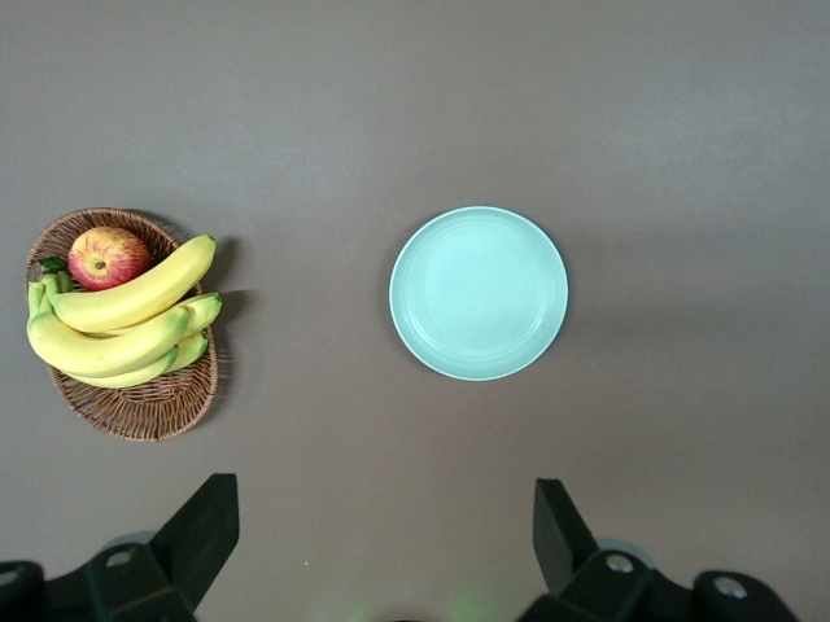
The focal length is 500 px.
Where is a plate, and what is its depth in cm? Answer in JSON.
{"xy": [480, 279], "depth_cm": 57.9}
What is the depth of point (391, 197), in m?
0.566
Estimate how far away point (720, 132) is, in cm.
54.0
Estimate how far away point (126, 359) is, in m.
0.510
